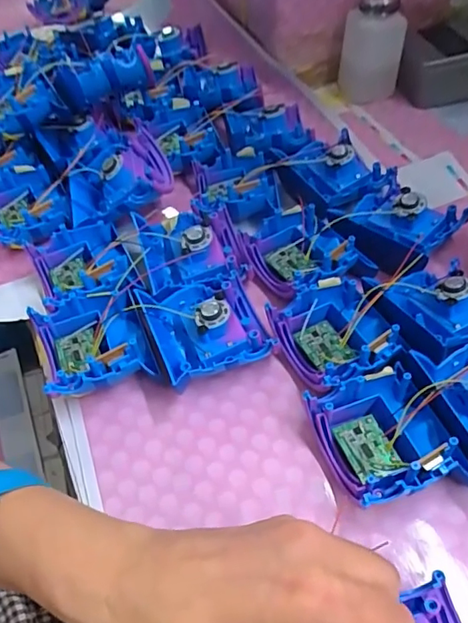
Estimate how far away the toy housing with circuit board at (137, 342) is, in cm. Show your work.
Endpoints: (39, 355), (260, 322)
True size ≈ 16.6 cm
Apparent size = sqrt((260 - 39)^2 + (355 - 322)^2) = 223 px
Focal length ≈ 520 px
Distance from the camera = focal length * true size / apparent size = 520 * 16.6 / 223 = 38.7 cm
